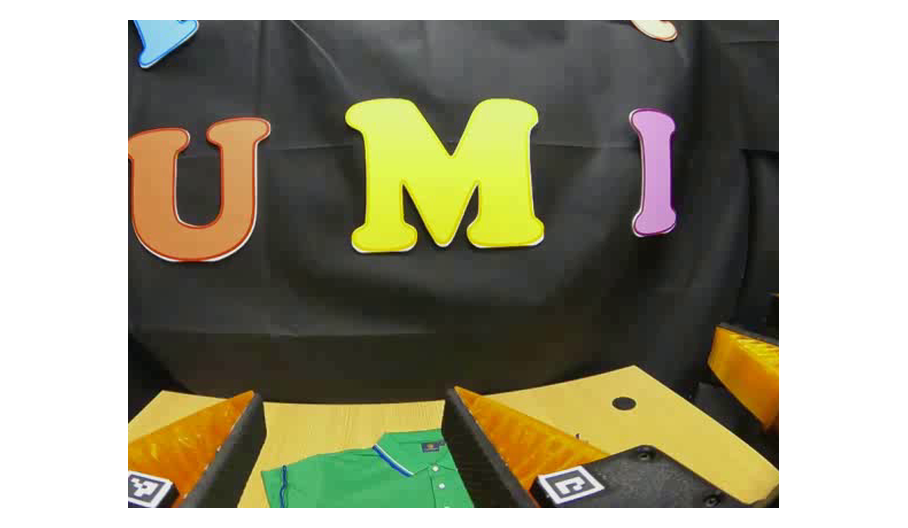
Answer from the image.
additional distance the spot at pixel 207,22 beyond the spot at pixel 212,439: 0.369 metres
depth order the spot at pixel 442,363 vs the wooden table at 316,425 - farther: the spot at pixel 442,363
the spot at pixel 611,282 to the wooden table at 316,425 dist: 0.620 metres
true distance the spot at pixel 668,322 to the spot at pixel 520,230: 0.433 metres
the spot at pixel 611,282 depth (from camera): 0.687 metres
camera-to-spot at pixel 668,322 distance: 0.709 metres
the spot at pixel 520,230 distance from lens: 0.631 metres
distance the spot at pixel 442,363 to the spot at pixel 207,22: 0.899 metres
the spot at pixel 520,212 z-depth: 0.626 metres
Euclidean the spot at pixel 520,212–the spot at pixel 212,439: 0.596 metres
